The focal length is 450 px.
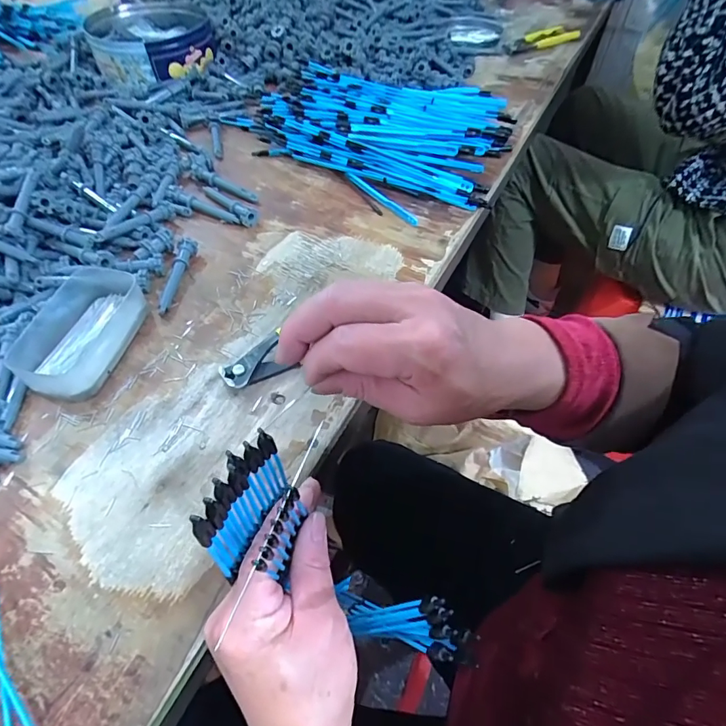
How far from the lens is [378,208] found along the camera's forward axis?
53.6cm

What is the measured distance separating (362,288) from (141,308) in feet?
1.000

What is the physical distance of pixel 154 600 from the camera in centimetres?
27.7

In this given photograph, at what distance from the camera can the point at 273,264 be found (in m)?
0.475

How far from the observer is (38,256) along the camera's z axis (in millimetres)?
458

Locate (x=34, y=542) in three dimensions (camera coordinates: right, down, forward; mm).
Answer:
(-220, 120, 297)

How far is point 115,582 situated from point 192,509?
0.199 ft

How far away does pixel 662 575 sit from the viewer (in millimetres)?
187

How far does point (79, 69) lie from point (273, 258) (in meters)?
0.602

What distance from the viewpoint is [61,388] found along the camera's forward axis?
35.3cm

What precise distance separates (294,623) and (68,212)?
18.84 inches

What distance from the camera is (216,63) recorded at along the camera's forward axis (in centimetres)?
77.3

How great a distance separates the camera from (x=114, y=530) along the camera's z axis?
0.304 m

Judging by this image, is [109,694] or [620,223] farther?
[620,223]

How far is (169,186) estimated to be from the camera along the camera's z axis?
1.757 feet

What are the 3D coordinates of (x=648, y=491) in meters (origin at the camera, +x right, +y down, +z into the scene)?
(0.131, 0.059, 0.205)

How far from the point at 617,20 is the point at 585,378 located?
4.104 feet

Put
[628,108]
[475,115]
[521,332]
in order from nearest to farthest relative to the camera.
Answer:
1. [521,332]
2. [475,115]
3. [628,108]

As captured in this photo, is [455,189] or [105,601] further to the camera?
[455,189]

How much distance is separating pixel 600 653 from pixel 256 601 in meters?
0.148

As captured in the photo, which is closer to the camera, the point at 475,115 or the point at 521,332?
the point at 521,332

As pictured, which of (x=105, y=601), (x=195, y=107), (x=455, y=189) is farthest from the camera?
(x=195, y=107)

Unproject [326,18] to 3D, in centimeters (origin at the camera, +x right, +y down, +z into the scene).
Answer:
(-7.3, -69.9, 90.5)
